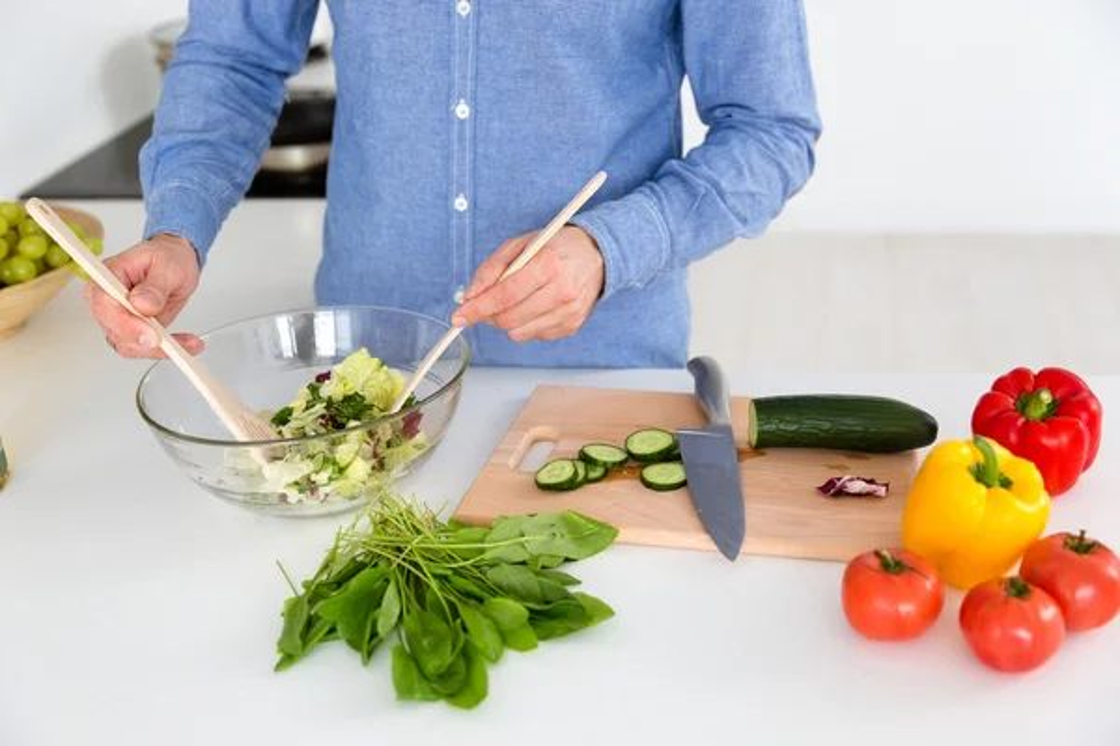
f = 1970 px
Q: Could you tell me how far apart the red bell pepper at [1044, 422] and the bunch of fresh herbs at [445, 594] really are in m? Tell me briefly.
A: About 0.46 metres apart.
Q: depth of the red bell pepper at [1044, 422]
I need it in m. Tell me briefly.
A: About 1.43 metres from the camera.
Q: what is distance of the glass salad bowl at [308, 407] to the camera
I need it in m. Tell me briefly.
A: Estimated at 1.46 metres.
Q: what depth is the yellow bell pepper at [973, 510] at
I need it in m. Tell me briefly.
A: It's about 1.31 metres away.
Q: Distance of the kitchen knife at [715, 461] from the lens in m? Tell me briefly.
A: Roughly 1.44 metres.
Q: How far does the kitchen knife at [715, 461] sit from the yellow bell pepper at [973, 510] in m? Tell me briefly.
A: I'd say 0.21 metres.
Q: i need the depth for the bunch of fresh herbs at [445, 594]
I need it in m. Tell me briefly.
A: It's 1.30 metres away.
